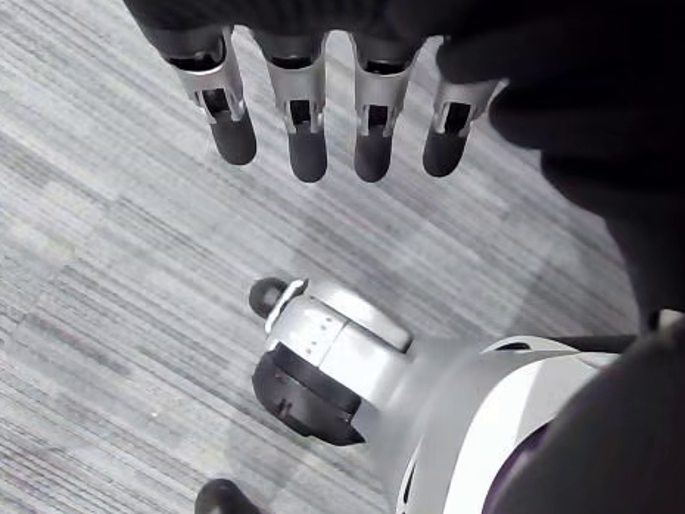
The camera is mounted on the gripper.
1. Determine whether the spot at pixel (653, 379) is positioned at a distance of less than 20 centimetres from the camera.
Yes.
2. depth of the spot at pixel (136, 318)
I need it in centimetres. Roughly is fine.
I'd estimate 61 centimetres.
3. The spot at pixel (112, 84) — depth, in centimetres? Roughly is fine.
62 centimetres, roughly.
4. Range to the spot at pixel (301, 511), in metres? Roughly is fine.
The depth is 0.62 metres.
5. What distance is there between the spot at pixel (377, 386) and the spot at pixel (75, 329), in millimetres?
502 millimetres or so.
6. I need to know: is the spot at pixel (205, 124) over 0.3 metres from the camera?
Yes.
